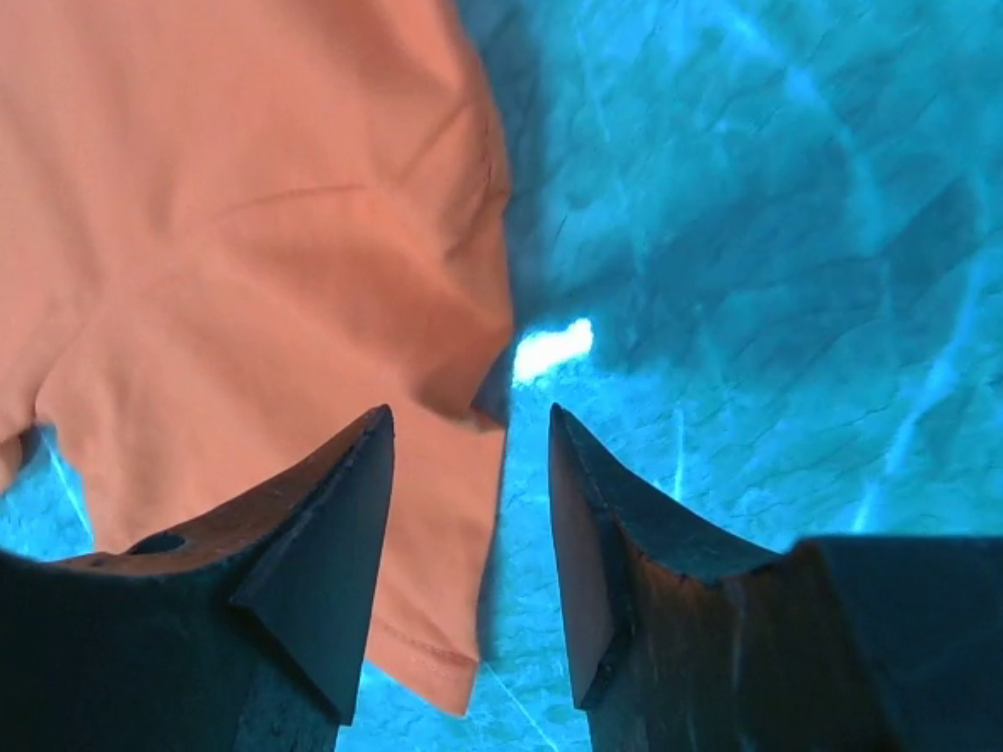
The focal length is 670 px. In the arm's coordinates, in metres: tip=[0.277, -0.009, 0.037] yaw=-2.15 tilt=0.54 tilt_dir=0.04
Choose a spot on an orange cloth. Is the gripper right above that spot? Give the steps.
Orange cloth: at (224, 179)
Where the gripper would land: (509, 368)
Offset right in the picture ~ -0.079 m
Offset up in the picture ~ 0.045 m
Picture right, in the arm's axes = (cos(yaw), sin(yaw)) = (cos(-2.15), sin(-2.15)) = (-0.547, -0.837)
Picture up, in the arm's axes = (-sin(yaw), cos(yaw)) = (0.837, -0.547)
Move = offset right * picture right + offset up * picture up = -0.079 * (-0.547, -0.837) + 0.045 * (0.837, -0.547) = (0.081, 0.042) m
Goal = tip + move = (0.277, -0.009) + (0.081, 0.042) = (0.358, 0.033) m
Distance to move = sqrt(0.081**2 + 0.042**2) = 0.091 m
Lined up (within 0.02 m)? 0.091 >= 0.02, so no
